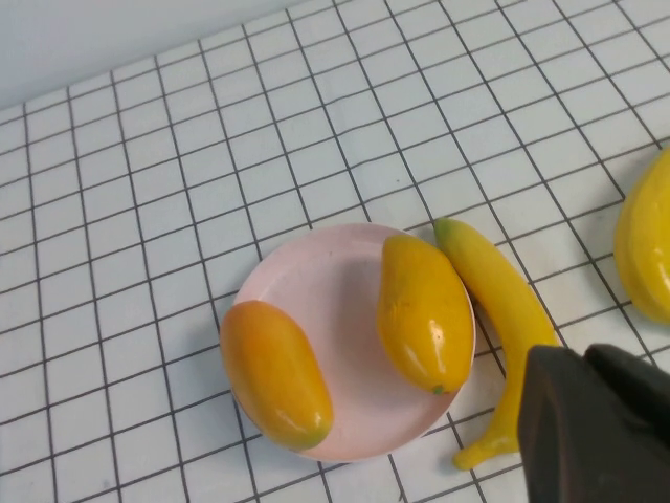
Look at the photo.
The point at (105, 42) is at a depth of 65.1 cm.
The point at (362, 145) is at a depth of 56.8 cm.
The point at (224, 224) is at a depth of 55.5 cm.
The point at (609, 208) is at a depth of 49.4 cm.
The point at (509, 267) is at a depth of 45.4 cm.
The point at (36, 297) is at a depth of 55.7 cm.
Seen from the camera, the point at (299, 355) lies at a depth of 42.3 cm.
